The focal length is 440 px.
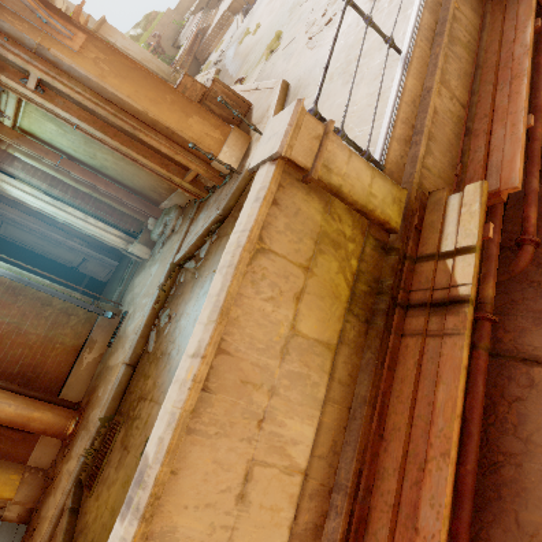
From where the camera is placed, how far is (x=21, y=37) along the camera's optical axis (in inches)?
258

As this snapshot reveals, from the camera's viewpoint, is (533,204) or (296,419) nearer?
(296,419)

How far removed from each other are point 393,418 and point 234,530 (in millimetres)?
1430

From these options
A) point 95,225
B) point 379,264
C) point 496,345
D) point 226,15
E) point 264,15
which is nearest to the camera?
point 379,264

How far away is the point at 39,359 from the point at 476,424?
813 cm

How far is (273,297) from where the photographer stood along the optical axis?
346 centimetres

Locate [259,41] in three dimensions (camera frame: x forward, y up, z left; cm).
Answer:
(1314, 723, 35)

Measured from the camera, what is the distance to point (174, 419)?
9.63 feet

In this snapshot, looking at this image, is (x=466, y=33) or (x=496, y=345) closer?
(x=496, y=345)

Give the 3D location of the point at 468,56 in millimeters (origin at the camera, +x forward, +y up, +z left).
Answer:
(5346, 2824, -2603)

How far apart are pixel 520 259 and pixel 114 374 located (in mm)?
6938

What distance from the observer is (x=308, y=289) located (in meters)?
3.65

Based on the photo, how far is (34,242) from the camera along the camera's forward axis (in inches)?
486

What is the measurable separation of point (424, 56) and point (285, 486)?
4797mm

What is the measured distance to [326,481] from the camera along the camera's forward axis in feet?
11.5

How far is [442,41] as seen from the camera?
500 cm

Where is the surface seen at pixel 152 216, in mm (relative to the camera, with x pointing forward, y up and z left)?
(10409, 1324, 2751)

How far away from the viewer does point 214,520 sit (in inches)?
119

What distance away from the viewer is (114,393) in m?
7.82

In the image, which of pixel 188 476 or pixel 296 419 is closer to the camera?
pixel 188 476

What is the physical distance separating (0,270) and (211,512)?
7.68 m

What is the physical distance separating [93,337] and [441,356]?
808 centimetres

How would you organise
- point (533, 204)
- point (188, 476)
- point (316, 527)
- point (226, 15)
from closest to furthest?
point (188, 476) < point (316, 527) < point (533, 204) < point (226, 15)
